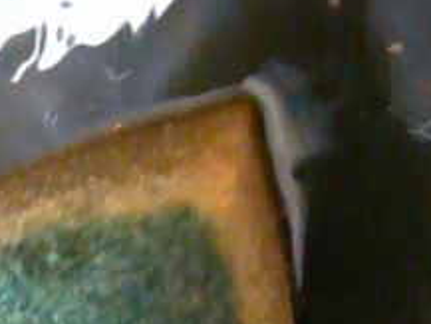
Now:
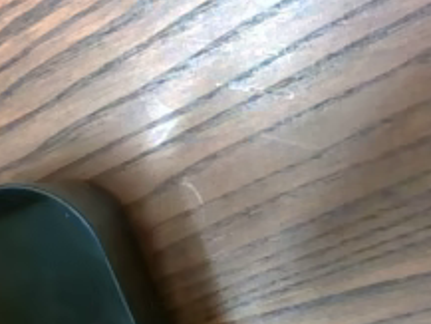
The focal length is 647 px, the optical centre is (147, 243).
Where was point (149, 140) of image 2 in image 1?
out of view
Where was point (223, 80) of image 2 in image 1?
out of view
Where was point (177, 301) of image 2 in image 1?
out of view
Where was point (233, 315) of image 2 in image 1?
out of view
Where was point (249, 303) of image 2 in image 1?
out of view
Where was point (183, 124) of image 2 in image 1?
out of view
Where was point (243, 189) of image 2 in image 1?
out of view
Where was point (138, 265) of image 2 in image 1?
out of view
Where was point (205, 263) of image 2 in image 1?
out of view
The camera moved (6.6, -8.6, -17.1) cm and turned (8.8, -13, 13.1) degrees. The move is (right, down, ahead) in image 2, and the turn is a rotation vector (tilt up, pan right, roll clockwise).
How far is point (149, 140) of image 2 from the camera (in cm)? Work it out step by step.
Match in image 1: out of view, so can't triangulate
Depth by eye ≈ 20.5 cm
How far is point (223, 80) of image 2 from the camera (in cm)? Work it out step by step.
Match in image 1: out of view, so can't triangulate
Depth by eye ≈ 19.3 cm
